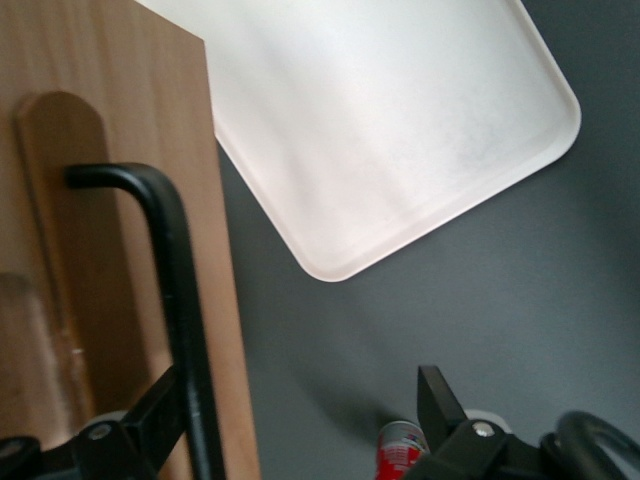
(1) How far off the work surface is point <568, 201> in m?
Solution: 0.000
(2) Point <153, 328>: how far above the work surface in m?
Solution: 0.225
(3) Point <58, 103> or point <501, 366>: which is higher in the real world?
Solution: point <58, 103>
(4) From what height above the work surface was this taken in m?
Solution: 0.354
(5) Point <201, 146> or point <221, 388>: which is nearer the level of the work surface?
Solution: point <201, 146>
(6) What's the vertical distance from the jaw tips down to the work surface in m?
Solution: 0.223
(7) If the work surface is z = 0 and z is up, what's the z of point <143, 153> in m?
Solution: 0.206
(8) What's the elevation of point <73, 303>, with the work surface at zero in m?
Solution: 0.258
